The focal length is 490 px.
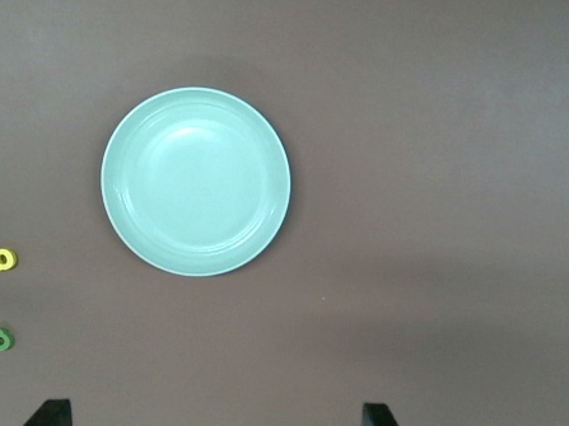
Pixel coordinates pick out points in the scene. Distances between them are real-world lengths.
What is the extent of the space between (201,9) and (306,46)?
0.115 meters

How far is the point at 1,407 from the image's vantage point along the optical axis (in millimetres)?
567

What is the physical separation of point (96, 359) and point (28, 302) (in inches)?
4.05

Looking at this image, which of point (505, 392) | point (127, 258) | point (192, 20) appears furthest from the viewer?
point (505, 392)

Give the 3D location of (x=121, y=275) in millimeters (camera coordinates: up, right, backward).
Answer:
(-71, -187, -550)

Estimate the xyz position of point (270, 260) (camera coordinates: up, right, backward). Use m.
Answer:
(-0.054, -0.017, -0.557)

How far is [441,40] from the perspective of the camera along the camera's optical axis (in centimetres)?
53.5

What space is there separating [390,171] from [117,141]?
0.294 metres

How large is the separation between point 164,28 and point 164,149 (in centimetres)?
12.5

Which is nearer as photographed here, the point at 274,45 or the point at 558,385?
the point at 274,45

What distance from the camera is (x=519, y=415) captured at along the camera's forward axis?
0.605 metres

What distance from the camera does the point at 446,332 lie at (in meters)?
0.583

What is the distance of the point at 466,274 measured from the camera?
57.4cm

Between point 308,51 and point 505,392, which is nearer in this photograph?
point 308,51

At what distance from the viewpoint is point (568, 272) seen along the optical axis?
0.581 metres

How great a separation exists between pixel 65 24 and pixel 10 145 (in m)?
0.142

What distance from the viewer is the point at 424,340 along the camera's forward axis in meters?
0.583

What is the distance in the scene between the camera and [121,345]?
1.846 feet

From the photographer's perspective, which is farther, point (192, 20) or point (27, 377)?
point (27, 377)

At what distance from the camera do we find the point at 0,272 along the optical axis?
541 millimetres

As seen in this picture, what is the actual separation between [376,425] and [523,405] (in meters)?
0.570

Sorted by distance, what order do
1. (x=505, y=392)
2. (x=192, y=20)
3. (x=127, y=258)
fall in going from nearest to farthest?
1. (x=192, y=20)
2. (x=127, y=258)
3. (x=505, y=392)

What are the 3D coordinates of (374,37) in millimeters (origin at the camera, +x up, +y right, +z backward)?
(184, 94, -530)
